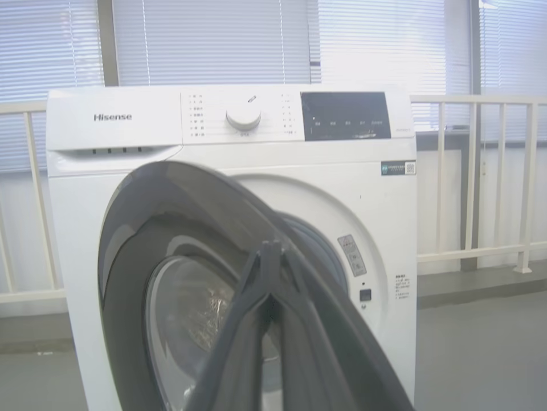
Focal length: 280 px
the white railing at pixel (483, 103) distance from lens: 128.0 cm
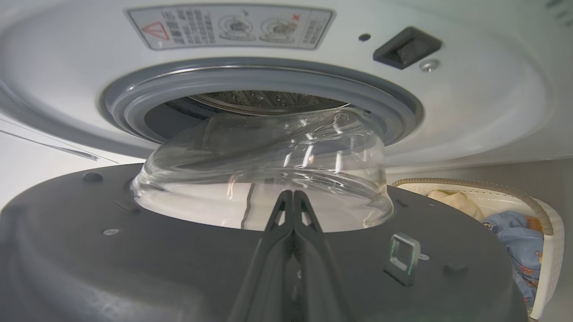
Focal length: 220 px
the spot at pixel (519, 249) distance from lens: 32.1 cm
